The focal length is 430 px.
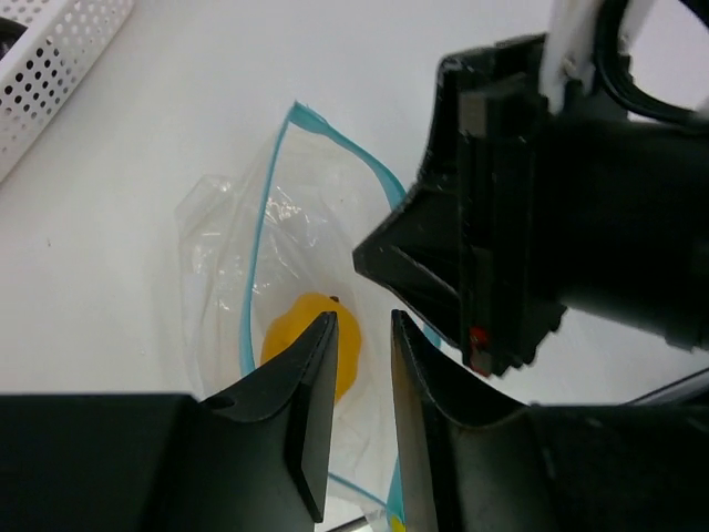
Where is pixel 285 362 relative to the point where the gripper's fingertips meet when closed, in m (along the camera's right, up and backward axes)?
(-0.018, -0.002, 0.053)

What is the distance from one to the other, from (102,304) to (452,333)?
285mm

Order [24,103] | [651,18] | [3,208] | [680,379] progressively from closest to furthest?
[24,103] < [3,208] < [680,379] < [651,18]

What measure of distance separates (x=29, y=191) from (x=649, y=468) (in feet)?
1.408

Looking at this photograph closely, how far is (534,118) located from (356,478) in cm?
30.1

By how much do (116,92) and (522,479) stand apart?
0.438 meters

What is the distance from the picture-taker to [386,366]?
1.129ft

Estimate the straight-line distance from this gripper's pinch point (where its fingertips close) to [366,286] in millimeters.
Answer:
208

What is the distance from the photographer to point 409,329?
12.1cm

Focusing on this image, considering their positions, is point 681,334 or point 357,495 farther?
point 357,495

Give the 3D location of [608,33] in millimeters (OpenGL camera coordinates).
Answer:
(58, 55, -101)

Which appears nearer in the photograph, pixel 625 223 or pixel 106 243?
pixel 625 223

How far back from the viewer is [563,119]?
102 millimetres

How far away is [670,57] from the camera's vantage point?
0.455m

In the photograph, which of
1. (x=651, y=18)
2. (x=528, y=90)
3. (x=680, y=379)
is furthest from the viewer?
(x=651, y=18)

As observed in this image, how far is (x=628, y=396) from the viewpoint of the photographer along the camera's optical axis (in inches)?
14.23

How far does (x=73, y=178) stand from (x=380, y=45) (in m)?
0.297

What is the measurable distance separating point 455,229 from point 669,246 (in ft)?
0.215

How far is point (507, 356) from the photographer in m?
0.131

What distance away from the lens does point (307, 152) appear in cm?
37.9

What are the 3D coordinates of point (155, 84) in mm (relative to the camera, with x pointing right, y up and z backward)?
(-180, 160, -377)

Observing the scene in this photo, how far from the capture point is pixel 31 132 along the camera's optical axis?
0.336 metres

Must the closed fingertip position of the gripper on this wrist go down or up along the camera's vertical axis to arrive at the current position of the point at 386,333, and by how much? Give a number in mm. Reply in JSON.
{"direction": "down", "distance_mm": 34}

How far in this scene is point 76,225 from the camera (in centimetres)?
34.0

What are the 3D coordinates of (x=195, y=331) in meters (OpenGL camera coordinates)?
(-0.127, -0.050, -0.333)

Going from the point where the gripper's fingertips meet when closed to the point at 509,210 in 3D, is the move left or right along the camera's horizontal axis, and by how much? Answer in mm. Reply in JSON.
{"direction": "right", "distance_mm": 36}

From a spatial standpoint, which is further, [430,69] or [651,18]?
[651,18]
